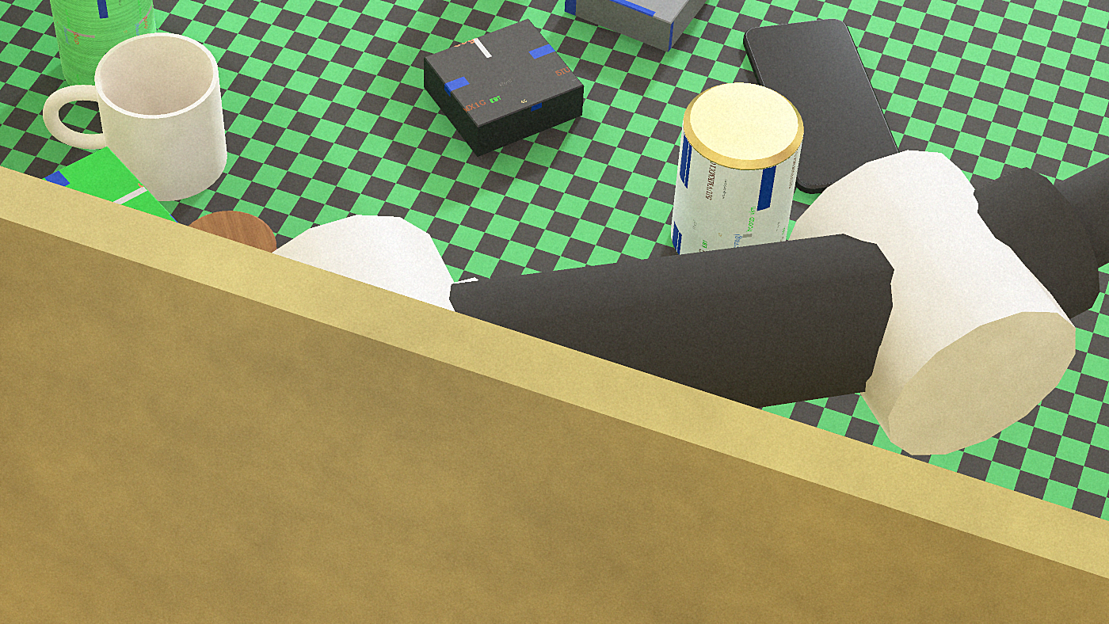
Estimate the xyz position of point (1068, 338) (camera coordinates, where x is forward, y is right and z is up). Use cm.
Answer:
(103.9, 23.2, -1.2)

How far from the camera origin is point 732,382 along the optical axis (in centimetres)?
100.9

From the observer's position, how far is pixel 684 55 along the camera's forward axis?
5.245 ft

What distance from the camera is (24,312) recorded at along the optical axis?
775 mm

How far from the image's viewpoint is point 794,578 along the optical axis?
0.723 m

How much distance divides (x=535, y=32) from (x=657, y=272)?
1.928 feet

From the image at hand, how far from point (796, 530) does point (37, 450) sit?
0.296 meters

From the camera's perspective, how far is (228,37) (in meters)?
1.595

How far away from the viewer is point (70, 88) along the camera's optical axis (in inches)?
57.58

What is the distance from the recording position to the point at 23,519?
0.883m

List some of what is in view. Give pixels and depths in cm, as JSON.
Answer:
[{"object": "box", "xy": [503, 87], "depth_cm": 153.0}, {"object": "phone", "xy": [822, 97], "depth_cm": 156.6}]

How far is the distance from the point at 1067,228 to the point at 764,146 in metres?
0.365

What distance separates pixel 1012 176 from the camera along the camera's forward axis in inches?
42.15

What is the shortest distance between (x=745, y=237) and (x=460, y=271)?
0.182m

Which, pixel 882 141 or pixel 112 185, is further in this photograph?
pixel 882 141

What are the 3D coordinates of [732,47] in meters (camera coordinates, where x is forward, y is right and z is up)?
(1.605, 0.124, 0.184)

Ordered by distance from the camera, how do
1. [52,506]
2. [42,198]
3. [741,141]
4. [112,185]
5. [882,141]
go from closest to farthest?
1. [42,198]
2. [52,506]
3. [112,185]
4. [741,141]
5. [882,141]

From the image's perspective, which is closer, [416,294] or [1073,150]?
[416,294]
